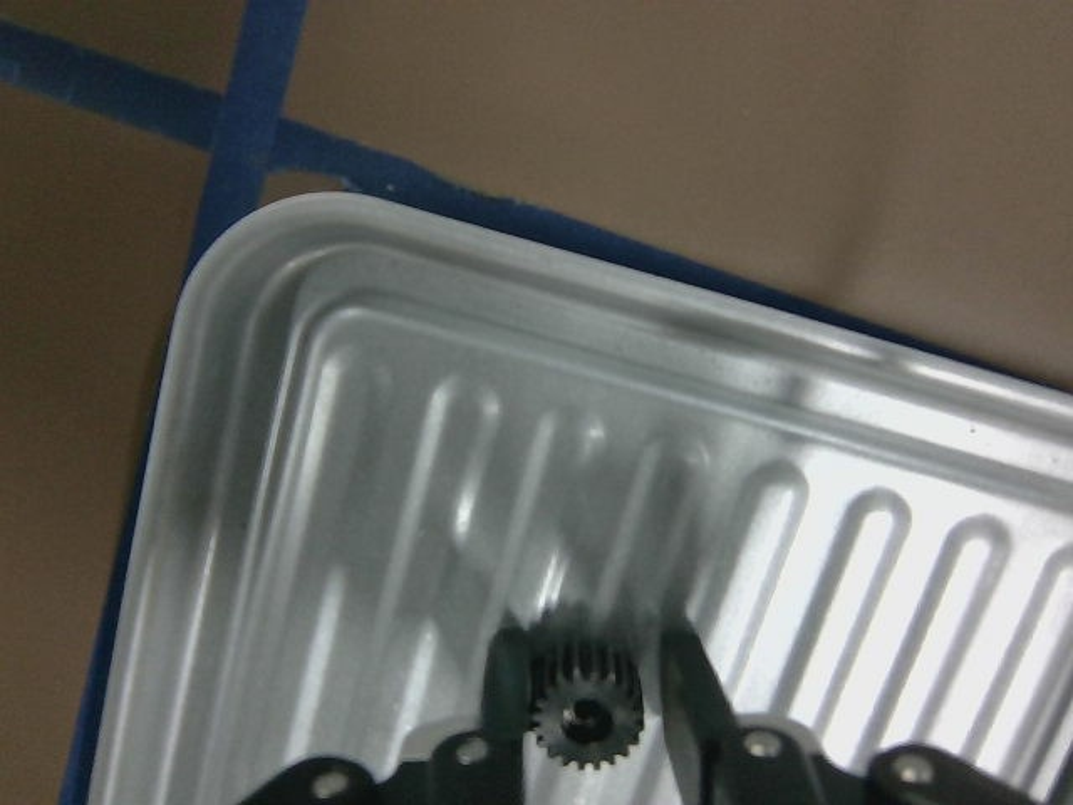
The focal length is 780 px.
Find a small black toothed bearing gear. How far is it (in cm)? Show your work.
Pixel: (587, 683)
Opposite edges: (587, 639), (587, 765)
Apparent size = 765 - 639 = 126 px
Actual size ~ 2.2 cm
Depth = focal length * actual size / apparent size = 780 * 2.2 / 126 = 13.6 cm
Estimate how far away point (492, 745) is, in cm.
11.4
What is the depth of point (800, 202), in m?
0.14
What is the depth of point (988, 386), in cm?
13.9
